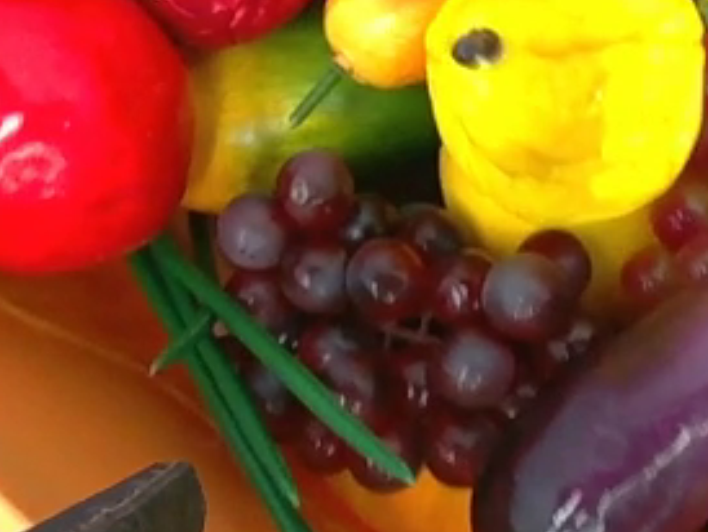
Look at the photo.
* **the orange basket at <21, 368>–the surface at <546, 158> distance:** 14.6 cm
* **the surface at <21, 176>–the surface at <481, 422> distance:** 12.1 cm
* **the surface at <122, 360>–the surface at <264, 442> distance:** 7.2 cm
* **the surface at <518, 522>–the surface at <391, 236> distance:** 8.9 cm
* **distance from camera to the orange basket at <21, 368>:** 27.0 cm
